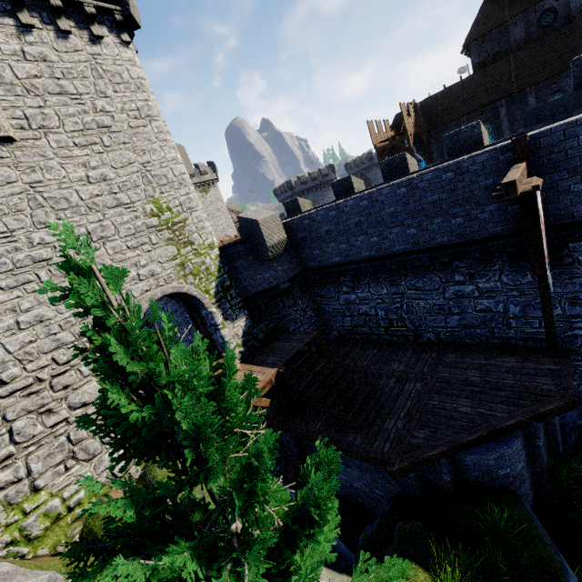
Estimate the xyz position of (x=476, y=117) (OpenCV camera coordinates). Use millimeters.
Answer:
(17558, -16436, 27609)

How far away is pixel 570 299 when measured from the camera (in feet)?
30.0

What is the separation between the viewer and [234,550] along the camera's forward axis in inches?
131

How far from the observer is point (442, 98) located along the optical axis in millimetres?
29359

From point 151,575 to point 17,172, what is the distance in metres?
10.6

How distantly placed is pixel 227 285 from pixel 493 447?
1080 cm

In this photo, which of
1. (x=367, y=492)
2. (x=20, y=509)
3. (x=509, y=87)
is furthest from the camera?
(x=509, y=87)

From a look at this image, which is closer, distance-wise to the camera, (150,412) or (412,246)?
(150,412)

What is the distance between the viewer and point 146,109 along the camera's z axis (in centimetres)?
1114

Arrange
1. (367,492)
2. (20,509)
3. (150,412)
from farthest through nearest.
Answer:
(367,492)
(20,509)
(150,412)

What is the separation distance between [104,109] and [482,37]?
34.0m

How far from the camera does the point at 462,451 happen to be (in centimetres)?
805

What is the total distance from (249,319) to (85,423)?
35.2 ft

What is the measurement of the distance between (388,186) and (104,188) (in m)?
9.93

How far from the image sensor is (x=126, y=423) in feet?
9.50

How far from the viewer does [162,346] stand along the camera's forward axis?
131 inches

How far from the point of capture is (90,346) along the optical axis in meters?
9.27

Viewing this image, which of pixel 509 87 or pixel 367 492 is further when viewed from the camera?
pixel 509 87

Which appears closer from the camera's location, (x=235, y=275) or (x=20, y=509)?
(x=20, y=509)

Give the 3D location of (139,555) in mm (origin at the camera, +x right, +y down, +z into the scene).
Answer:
(-1560, 2722, 2998)

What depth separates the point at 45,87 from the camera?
8.96m

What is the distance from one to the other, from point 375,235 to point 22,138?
1188cm

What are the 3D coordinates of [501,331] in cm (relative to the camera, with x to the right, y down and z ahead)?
(778, 150, 1076)
